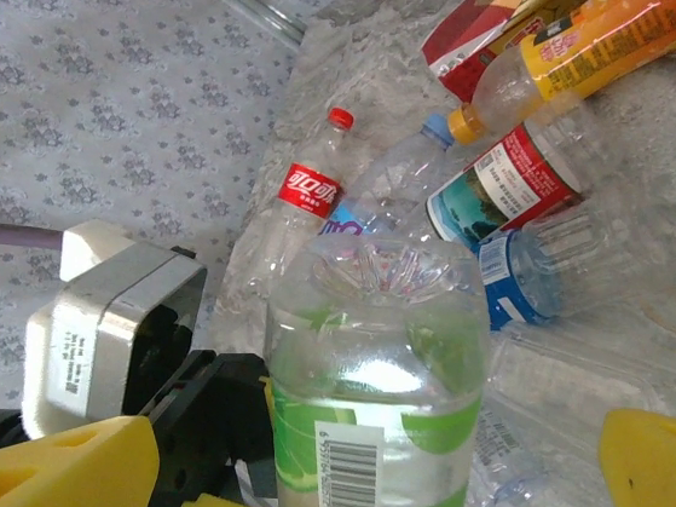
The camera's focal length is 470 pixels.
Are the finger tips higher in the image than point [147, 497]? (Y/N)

Y

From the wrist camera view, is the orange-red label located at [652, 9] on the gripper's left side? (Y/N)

N

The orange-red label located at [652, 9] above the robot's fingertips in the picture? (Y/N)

Y

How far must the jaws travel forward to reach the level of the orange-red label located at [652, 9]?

about 0.246 meters

